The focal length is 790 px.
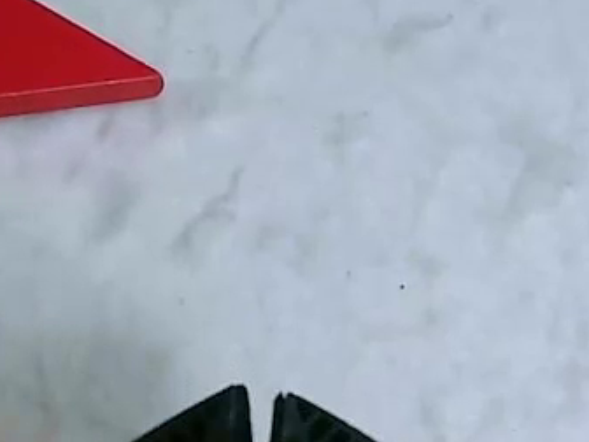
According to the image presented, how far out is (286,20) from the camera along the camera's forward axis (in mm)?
209

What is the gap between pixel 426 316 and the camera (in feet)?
0.597

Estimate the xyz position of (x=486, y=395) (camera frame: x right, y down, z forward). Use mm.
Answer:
(44, 40, 177)

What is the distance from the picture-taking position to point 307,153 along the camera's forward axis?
0.193 meters

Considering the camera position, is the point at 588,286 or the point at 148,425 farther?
the point at 588,286

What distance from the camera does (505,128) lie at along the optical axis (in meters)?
0.210

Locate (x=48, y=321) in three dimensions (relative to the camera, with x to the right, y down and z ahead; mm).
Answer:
(-51, 21, 162)

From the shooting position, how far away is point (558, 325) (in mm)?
189

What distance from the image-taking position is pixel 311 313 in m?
0.176

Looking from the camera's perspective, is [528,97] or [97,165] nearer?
[97,165]

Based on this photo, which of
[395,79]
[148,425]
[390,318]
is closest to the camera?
[148,425]

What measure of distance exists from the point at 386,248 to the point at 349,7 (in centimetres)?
6.9

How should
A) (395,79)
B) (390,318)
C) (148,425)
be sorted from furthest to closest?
(395,79) → (390,318) → (148,425)

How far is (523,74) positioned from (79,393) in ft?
0.471

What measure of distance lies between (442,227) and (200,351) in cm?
6.8

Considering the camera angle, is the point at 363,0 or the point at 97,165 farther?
the point at 363,0

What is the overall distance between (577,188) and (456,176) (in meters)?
0.034

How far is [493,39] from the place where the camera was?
0.222 meters

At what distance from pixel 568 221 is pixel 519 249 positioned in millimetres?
17

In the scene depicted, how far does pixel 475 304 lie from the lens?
0.186 meters

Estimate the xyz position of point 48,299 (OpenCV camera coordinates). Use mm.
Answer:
(-51, 16, 164)

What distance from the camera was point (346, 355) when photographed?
0.173 meters

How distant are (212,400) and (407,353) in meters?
0.064
